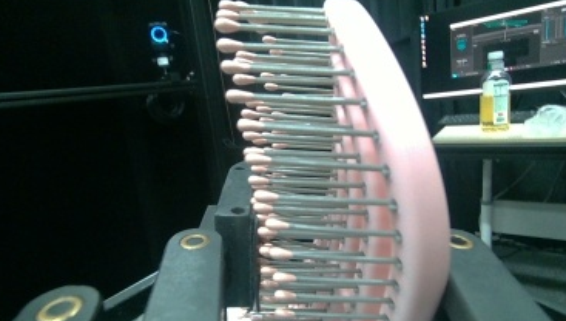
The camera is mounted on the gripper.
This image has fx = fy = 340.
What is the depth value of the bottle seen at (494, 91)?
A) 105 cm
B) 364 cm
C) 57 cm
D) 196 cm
A) 105 cm
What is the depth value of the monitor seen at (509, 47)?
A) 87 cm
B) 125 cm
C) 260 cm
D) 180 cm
B) 125 cm
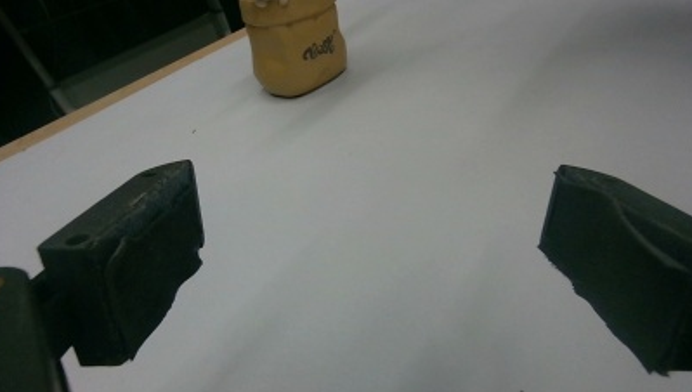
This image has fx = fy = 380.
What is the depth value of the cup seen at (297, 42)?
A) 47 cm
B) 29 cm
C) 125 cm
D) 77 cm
B) 29 cm
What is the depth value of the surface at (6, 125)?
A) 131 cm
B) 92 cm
A) 131 cm
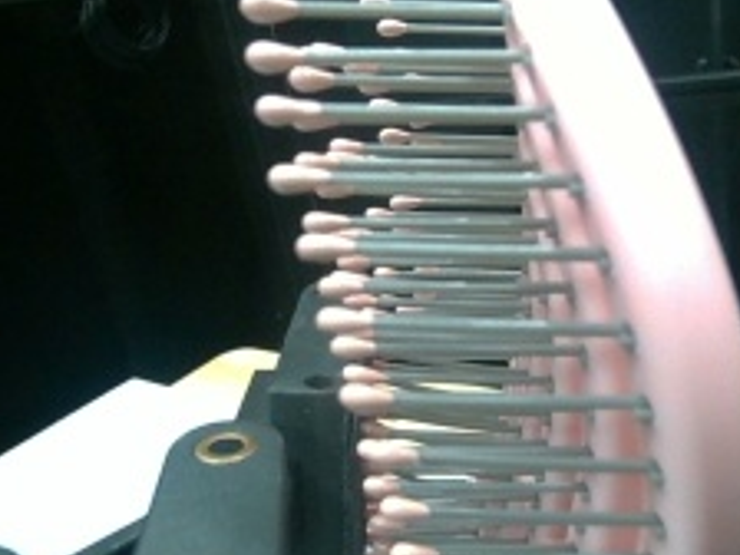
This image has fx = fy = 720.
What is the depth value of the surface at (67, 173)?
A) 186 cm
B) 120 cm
B) 120 cm
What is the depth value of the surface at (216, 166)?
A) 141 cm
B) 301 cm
A) 141 cm
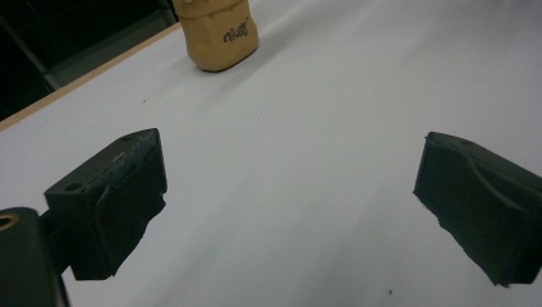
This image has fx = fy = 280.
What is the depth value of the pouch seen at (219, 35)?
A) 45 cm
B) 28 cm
B) 28 cm
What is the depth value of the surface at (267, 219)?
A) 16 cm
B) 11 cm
A) 16 cm
